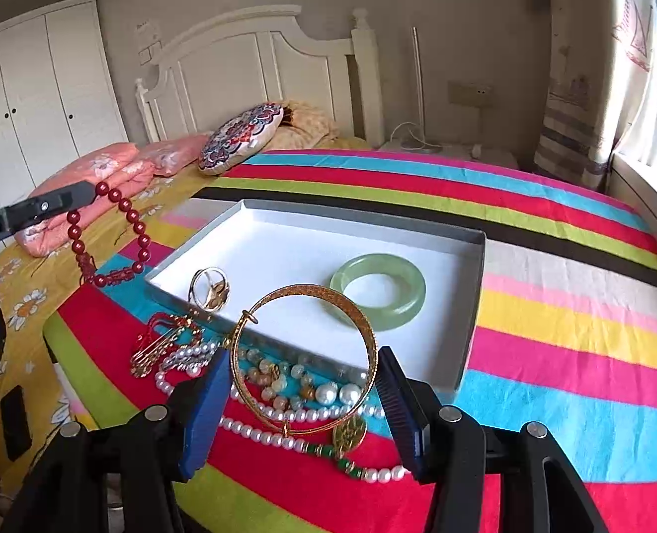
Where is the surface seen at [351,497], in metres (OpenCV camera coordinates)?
(0.015, 0.129, 0.136)

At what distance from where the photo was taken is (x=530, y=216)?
34.3cm

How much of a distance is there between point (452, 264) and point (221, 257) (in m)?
0.247

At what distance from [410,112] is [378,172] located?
771mm

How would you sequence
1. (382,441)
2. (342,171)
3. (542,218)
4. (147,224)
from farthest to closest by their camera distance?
(147,224) > (342,171) > (542,218) > (382,441)

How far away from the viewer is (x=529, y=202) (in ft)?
1.223

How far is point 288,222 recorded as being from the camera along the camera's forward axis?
14.47 inches

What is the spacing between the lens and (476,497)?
4.5 centimetres

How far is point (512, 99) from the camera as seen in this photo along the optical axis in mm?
853

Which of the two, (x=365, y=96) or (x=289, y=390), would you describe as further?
(x=365, y=96)

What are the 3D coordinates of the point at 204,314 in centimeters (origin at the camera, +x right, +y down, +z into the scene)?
(-10.2, 3.9, 23.5)

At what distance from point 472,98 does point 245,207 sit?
1.007 m

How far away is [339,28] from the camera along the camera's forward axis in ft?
3.132

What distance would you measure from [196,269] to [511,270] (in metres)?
0.337

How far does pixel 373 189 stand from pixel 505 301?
26.1 cm

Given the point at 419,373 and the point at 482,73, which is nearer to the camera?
the point at 419,373

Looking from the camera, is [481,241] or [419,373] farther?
[481,241]

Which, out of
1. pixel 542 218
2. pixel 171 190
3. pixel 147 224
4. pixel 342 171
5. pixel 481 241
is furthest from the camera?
pixel 171 190

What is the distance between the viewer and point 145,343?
0.244 metres

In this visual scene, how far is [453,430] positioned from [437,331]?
0.531ft

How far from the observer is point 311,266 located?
30.1 cm

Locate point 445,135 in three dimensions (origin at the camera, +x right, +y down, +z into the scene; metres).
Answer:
(0.464, -0.515, 1.064)

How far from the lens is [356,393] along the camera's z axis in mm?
182
